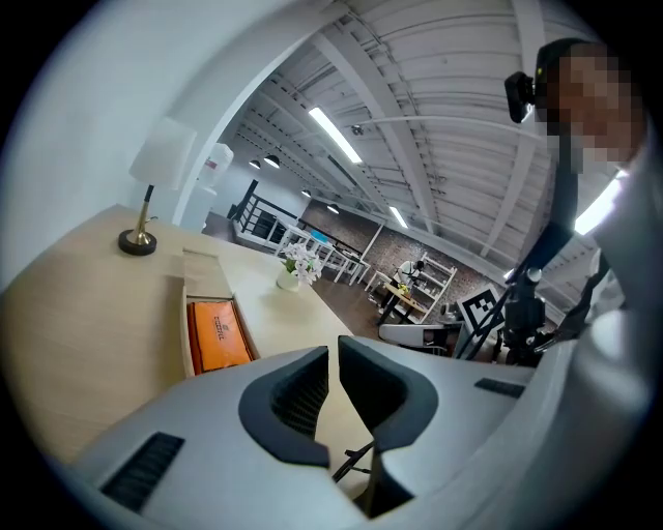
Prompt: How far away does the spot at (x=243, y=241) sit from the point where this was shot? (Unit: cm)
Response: 294.4

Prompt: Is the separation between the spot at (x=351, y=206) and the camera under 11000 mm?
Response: yes

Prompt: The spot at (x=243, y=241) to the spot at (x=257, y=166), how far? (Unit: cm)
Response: 295.6

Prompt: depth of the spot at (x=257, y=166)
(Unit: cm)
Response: 417.9

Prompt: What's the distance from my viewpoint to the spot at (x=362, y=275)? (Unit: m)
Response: 4.616

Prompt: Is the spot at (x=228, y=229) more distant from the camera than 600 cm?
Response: no

